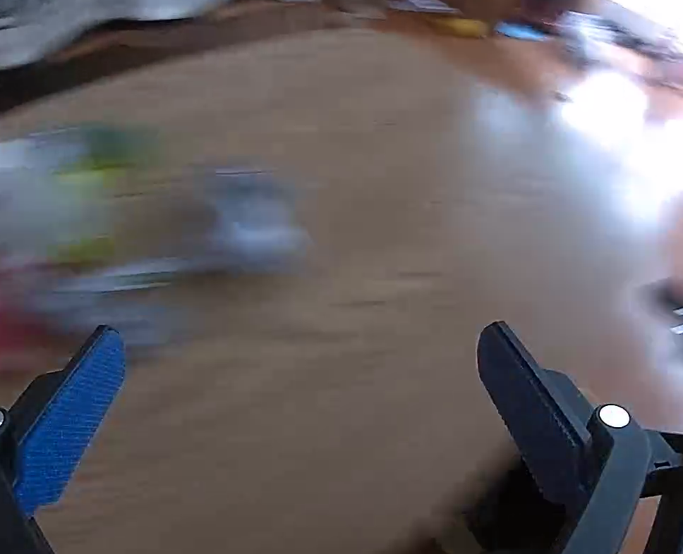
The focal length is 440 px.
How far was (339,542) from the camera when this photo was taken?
0.672ft

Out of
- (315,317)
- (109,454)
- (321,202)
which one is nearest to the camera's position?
(109,454)

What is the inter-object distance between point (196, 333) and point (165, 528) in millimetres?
126

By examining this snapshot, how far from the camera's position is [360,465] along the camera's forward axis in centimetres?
23.3

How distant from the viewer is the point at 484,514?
0.221 meters

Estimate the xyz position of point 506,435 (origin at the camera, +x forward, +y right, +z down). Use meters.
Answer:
(0.252, 0.106, 0.105)

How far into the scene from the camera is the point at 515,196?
0.389 m

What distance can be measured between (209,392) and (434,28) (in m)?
1.981

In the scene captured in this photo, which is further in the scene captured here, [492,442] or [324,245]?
[324,245]

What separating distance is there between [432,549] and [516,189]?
32.4 centimetres

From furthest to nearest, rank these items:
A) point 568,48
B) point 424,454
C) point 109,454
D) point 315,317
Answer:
point 568,48 > point 315,317 > point 424,454 > point 109,454

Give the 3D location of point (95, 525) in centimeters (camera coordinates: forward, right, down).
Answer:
(18.2, -12.7, 14.5)

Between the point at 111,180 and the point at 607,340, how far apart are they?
0.438 meters

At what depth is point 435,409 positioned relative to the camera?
0.258 meters

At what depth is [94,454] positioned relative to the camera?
20.6 cm

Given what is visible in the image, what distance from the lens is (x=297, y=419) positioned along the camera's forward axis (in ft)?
0.800

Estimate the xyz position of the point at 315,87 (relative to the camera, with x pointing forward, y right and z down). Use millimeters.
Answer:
(456, -27, -214)

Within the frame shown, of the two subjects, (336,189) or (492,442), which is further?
(336,189)

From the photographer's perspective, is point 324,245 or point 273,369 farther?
point 324,245

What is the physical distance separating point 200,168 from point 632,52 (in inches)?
123.70

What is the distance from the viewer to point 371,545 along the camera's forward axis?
0.675 ft

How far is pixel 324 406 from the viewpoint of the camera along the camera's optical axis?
0.824ft

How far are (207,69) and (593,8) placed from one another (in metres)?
2.822
